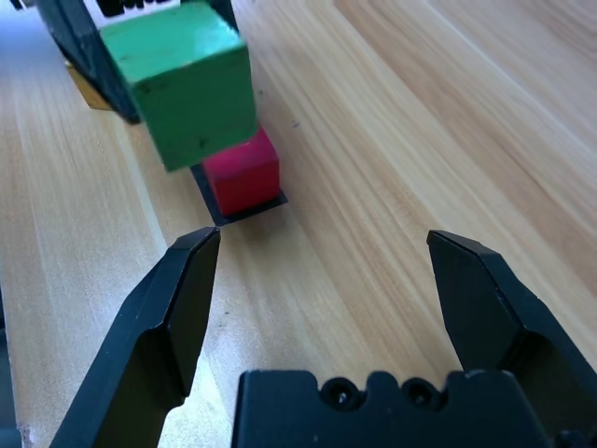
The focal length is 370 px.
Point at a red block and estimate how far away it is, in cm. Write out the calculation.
Position in the image: (241, 173)
Opposite edges: (211, 186), (277, 158)
Size in the image = √((277 - 211)² + (186 - 158)²) = 72 px
Physical size ≈ 4.0 cm
Depth = focal length × physical size / size in the image = 370 × 4.0 / 72 = 20.6 cm
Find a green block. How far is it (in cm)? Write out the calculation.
Position in the image: (181, 60)
Opposite edges: (136, 103), (247, 48)
Size in the image = √((247 - 136)² + (103 - 48)²) = 124 px
Physical size ≈ 4.0 cm
Depth = focal length × physical size / size in the image = 370 × 4.0 / 124 = 11.9 cm
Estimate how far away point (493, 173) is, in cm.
26.0
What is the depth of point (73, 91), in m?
0.285
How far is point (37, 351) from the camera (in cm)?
19.0
